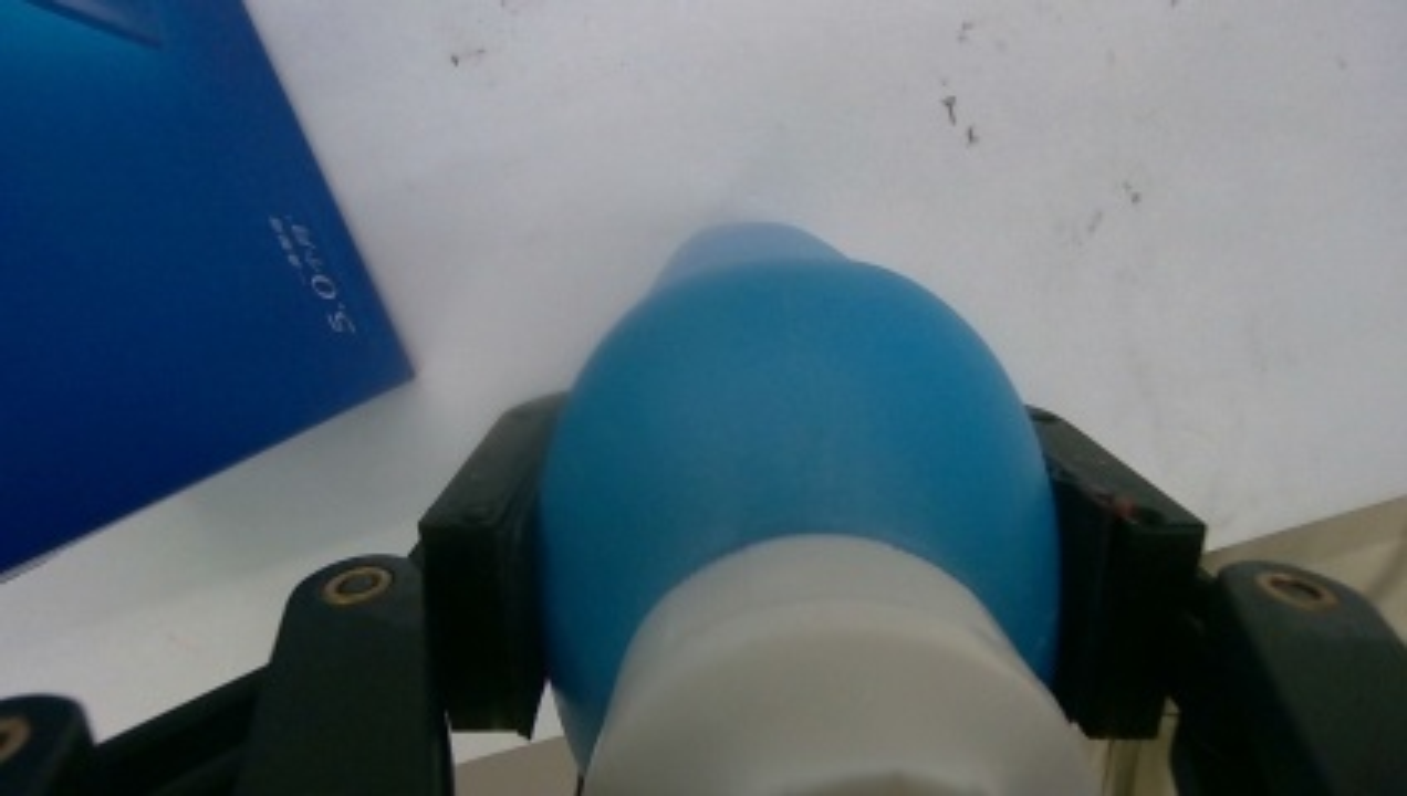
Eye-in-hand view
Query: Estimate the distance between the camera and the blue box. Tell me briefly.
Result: It's roughly 5.9 inches from the lens.
